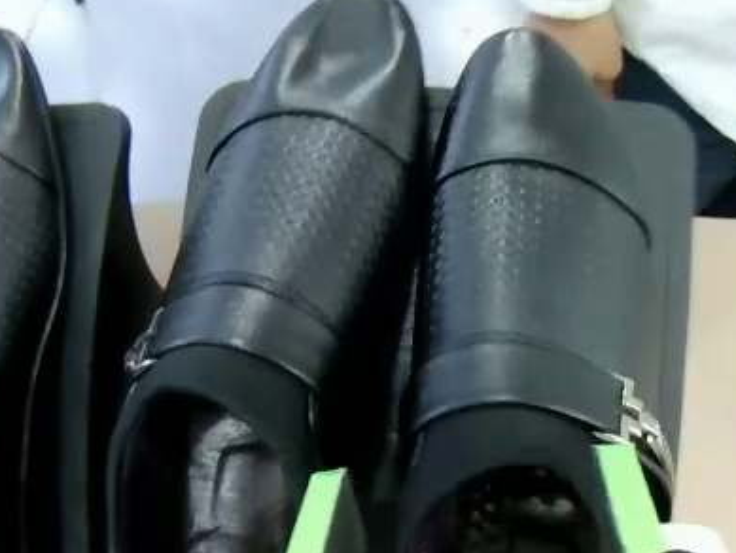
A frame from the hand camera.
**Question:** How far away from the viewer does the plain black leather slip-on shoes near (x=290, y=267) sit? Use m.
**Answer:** 0.197

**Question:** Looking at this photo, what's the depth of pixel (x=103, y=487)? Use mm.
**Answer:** 281

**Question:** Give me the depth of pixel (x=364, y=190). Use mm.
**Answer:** 219

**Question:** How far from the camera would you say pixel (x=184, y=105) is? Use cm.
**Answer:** 154.5

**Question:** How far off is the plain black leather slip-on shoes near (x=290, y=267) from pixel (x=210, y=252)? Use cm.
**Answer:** 2.6

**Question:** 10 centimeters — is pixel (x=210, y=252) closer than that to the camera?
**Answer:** No

